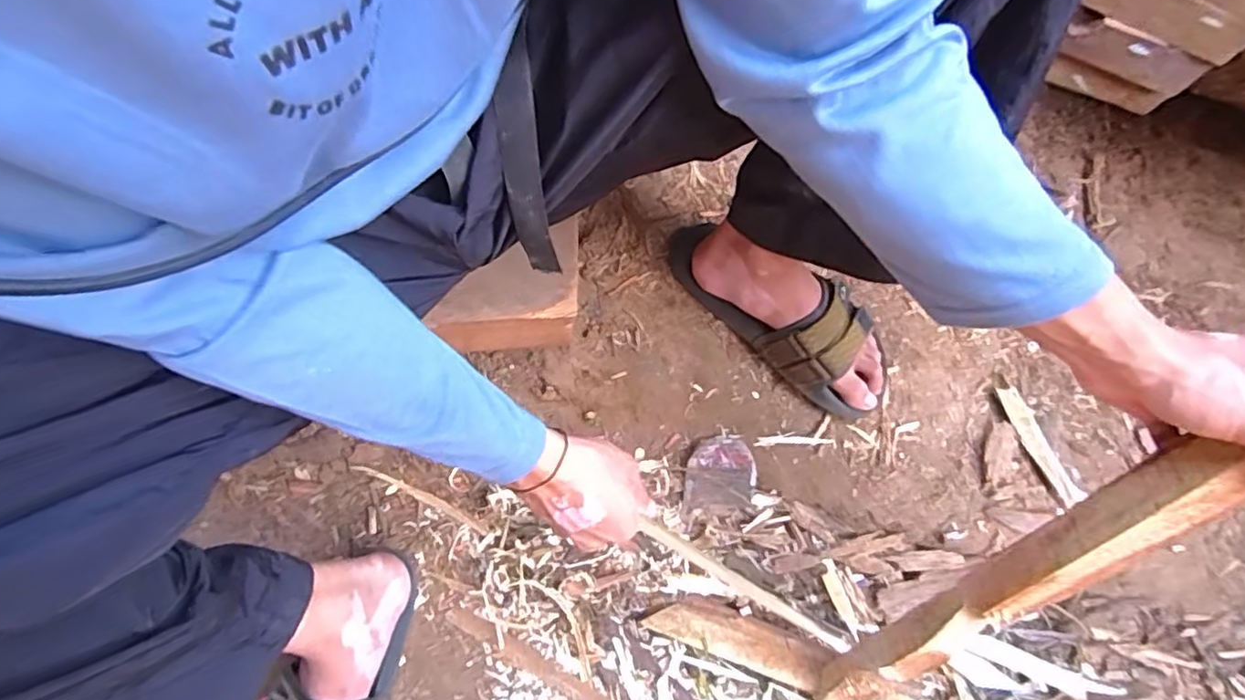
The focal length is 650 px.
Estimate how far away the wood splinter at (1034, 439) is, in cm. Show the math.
Opposite edges: (998, 385), (1075, 504)
Physical size ≈ 15.1 cm
Size in pixels = √((1075 - 998)² + (504 - 385)²) = 142 px
Depth = focal length × physical size / size in pixels = 650 × 15.1 / 142 = 69.1 cm
